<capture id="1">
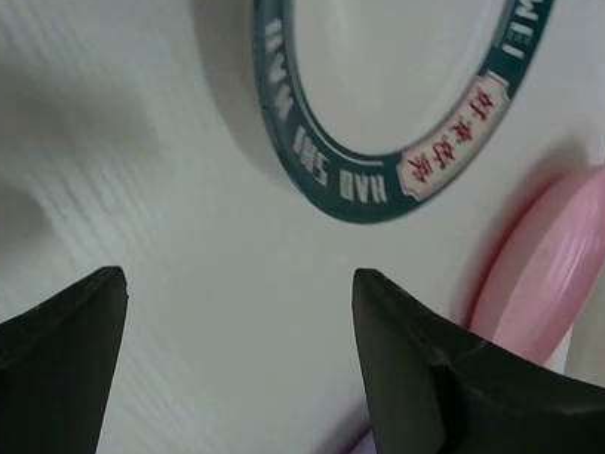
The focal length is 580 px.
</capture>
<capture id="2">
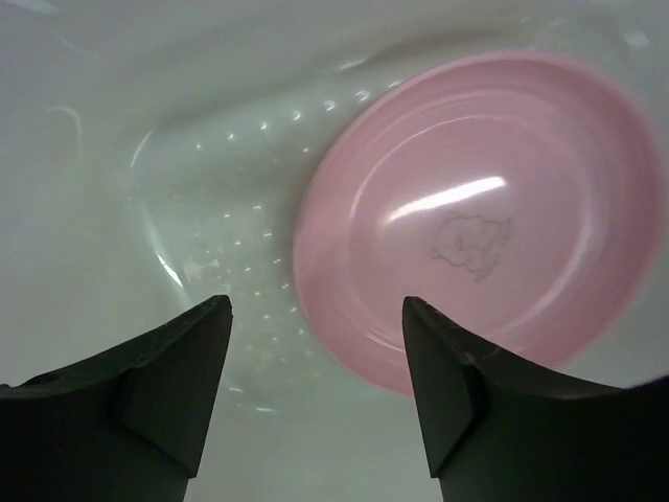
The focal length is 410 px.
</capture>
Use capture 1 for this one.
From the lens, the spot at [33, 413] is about 3.4 inches away.
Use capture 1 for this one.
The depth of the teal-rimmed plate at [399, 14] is 8.5 inches.
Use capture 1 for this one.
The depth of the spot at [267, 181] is 8.0 inches.
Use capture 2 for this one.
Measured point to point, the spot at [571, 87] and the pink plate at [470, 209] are 3.1 inches apart.
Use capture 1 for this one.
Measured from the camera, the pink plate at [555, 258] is 18.6 inches away.
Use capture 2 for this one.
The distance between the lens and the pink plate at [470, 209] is 9.1 inches.
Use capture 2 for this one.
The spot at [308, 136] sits 8.5 inches from the camera.
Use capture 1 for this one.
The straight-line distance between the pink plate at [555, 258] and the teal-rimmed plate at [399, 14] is 12.6 inches.
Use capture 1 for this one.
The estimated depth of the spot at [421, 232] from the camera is 11.9 inches.
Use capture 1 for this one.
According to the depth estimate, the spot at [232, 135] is 7.2 inches from the camera.
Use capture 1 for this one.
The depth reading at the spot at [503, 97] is 11.0 inches.
